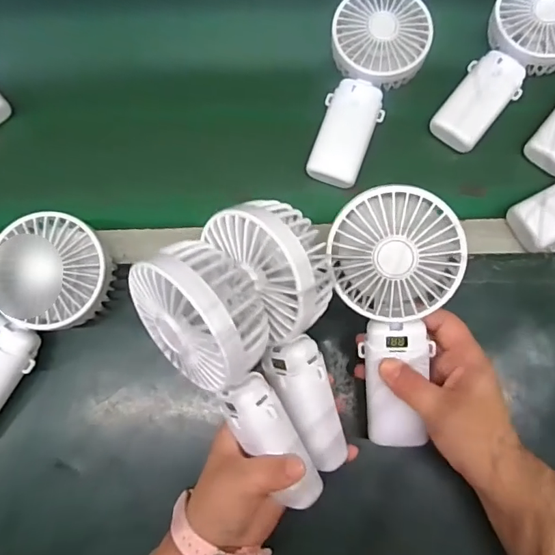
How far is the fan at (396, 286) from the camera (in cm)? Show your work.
Opposite edges: (396, 183), (396, 446)
True span ≈ 18.4 cm
Span in pixels = 446 − 183 = 263 px
Focal length ≈ 500 px
Depth = focal length × true span / span in pixels = 500 × 18.4 / 263 = 35.0 cm
